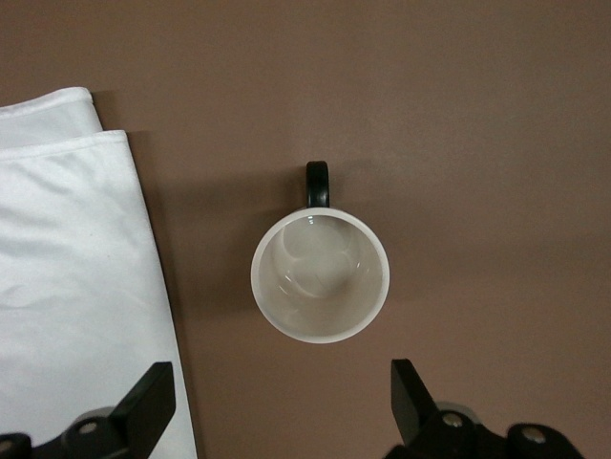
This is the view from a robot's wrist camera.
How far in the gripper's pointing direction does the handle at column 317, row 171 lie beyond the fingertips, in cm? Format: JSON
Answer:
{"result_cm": 11.5}
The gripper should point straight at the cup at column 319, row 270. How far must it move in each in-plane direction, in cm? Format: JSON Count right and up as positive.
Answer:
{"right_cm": 2.3, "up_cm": 0.3}
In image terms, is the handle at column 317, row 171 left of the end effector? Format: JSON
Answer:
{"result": false}
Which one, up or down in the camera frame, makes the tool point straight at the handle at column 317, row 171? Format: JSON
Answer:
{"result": "up"}
